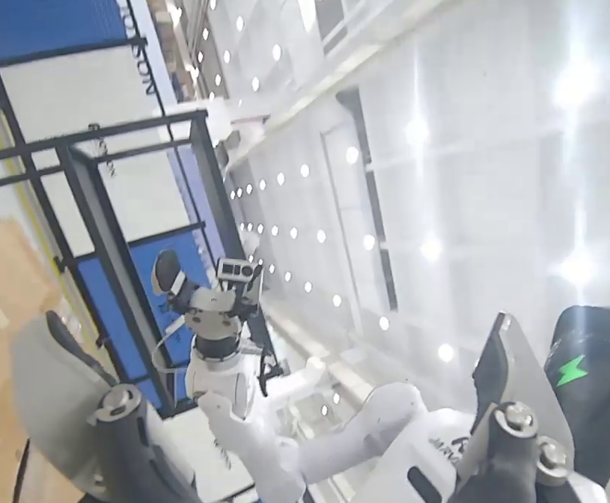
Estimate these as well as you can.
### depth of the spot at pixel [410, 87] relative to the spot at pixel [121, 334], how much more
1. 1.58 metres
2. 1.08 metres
1.

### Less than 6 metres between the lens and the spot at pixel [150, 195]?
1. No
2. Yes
2.

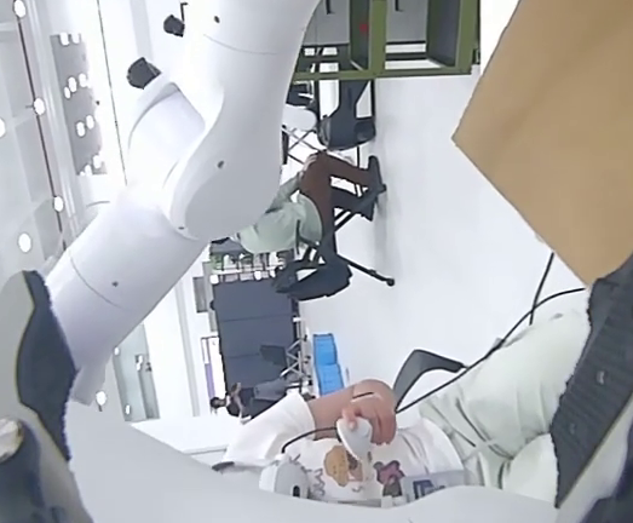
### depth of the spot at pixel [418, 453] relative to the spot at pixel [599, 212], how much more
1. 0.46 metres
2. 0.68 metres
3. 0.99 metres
2.

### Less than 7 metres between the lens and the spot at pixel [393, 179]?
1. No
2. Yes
2.

